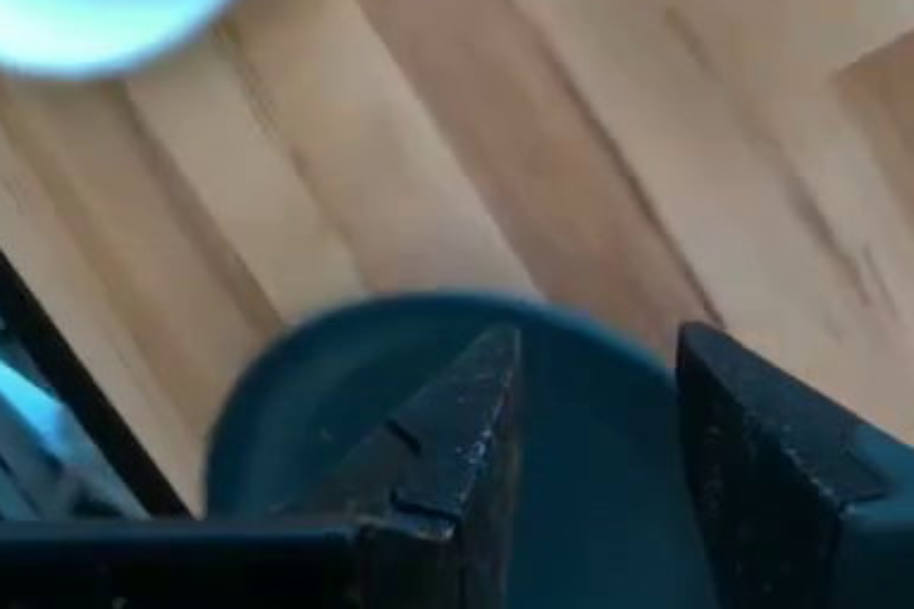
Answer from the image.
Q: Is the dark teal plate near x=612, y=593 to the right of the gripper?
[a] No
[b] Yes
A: [b]
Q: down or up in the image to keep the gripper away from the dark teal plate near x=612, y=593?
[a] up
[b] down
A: [a]
